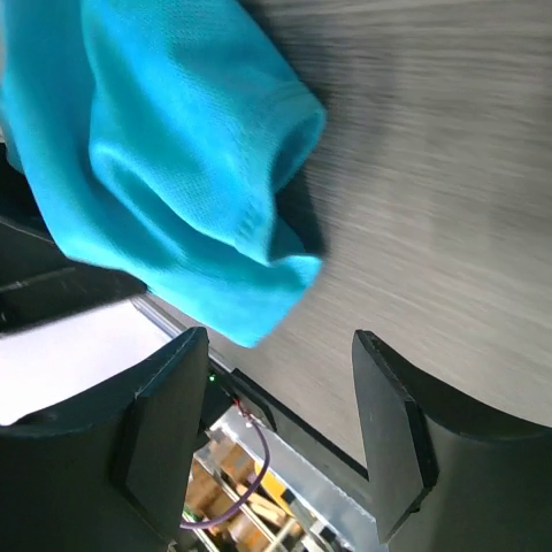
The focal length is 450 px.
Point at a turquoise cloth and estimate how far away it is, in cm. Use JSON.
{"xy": [159, 121], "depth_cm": 15.5}
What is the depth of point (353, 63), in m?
0.137
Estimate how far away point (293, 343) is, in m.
0.346
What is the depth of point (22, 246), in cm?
21.7
